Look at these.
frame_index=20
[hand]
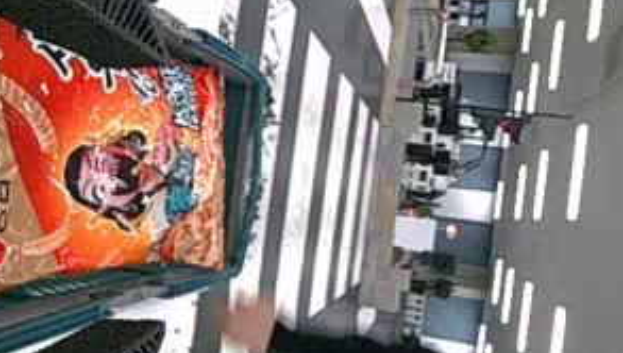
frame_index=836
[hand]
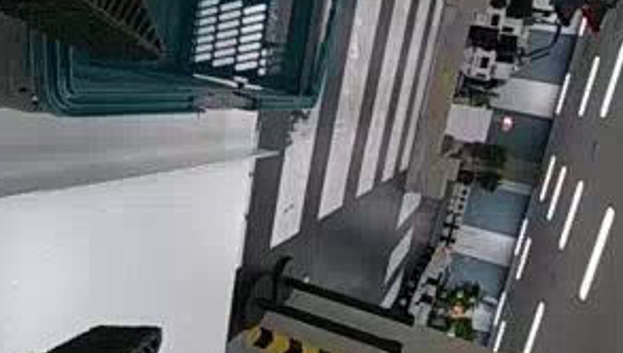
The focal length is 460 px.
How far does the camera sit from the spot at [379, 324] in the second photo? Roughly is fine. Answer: I'd estimate 3.1 m.
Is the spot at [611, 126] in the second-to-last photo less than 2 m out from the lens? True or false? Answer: false
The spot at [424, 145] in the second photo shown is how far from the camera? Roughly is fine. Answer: 6.8 m from the camera.
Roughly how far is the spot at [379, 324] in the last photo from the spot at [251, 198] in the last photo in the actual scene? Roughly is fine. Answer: Roughly 1.4 m in a straight line.
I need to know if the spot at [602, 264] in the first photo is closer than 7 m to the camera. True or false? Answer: true
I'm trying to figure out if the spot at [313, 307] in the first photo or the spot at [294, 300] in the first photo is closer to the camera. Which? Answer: Looks like the spot at [294, 300] in the first photo.
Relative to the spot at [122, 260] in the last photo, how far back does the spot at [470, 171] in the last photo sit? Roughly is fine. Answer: By about 13.9 m.
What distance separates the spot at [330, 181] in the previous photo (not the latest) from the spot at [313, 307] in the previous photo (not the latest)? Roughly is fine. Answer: Best guess: 1.2 m.
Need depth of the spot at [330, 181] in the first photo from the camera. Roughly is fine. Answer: Somewhere near 4.3 m.
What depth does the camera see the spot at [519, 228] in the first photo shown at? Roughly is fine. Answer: I'd say 9.6 m.
